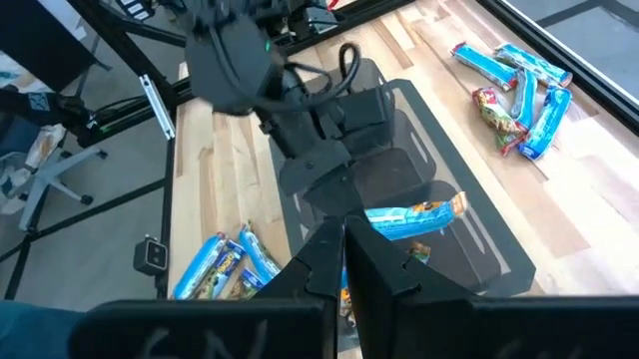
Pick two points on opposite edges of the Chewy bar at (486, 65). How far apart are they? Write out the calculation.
True size ≈ 12.6 cm
Endpoints: (457, 45), (515, 84)
Size in pixels = sqrt((515 - 457)^2 + (84 - 45)^2) = 70 px
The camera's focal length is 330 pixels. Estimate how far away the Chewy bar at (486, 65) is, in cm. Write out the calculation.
Depth = focal length * true size / size in pixels = 330 * 12.6 / 70 = 59.4 cm
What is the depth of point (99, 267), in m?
1.72
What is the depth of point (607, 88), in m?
0.47
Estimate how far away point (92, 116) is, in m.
0.83
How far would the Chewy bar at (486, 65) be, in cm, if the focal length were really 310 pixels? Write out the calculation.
Depth = focal length * true size / size in pixels = 310 * 12.6 / 70 = 55.8 cm
